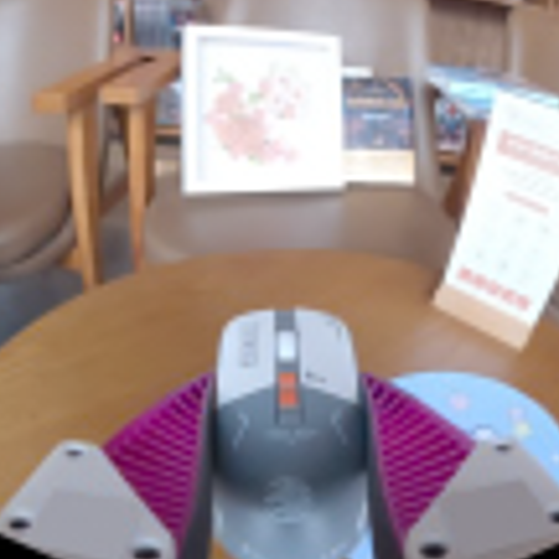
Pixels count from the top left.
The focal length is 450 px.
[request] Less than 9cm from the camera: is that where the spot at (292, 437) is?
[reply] no
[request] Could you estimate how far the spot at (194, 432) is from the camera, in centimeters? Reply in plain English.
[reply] From the viewpoint of this photo, the spot at (194, 432) is 12.0cm away.
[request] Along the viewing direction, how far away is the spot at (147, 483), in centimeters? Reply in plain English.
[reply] The depth of the spot at (147, 483) is 9.5cm.
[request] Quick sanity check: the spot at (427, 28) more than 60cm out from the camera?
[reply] yes
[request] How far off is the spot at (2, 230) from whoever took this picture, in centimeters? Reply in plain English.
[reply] In this image, the depth of the spot at (2, 230) is roughly 63.8cm.
